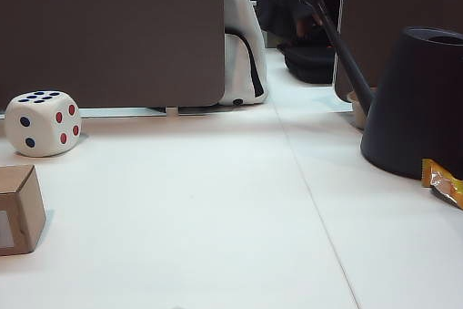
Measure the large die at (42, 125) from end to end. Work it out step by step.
True size ≈ 10.4 cm
Edge pixels: (42, 90), (42, 156)
Apparent size = 156 − 90 = 66 px
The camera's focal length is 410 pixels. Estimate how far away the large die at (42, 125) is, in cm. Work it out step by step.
Depth = focal length × true size / apparent size = 410 × 10.4 / 66 = 64.6 cm
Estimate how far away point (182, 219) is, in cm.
45.6
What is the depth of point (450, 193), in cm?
47.0
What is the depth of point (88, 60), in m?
0.738
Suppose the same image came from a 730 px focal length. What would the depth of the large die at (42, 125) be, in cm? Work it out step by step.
Depth = focal length × true size / apparent size = 730 × 10.4 / 66 = 115.0 cm
